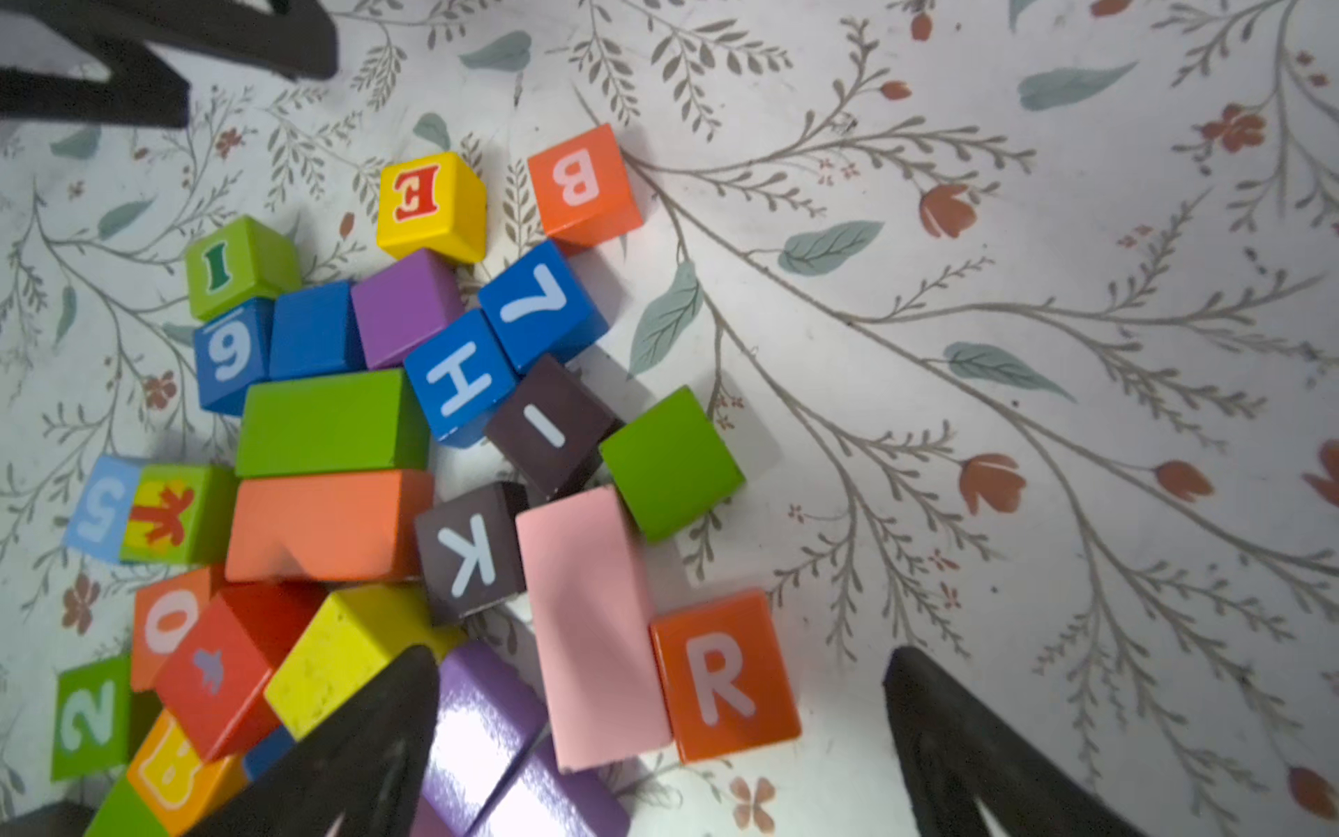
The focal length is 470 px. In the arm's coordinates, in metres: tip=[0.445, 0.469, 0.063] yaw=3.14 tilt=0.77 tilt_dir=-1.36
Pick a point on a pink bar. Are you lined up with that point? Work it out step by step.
Pink bar: at (589, 623)
Going straight down, the gripper lands at: (682, 660)
Error right in the picture ≈ -0.024 m
Error up in the picture ≈ 0.007 m
Picture right, in the arm's axes = (cos(yaw), sin(yaw)) = (cos(3.14), sin(3.14)) = (-1.000, 0.002)
Picture up, in the arm's axes = (-sin(yaw), cos(yaw)) = (-0.002, -1.000)
Move = error right × picture right + error up × picture up = -0.024 × (-1.000, 0.002) + 0.007 × (-0.002, -1.000) = (0.024, -0.007) m
New position = tip + move = (0.445, 0.469) + (0.024, -0.007) = (0.469, 0.462) m
Length of the move = √(0.024² + (-0.007)²) = 0.025 m
Lined up (within 0.02 m)? 0.025 ≥ 0.02, so no
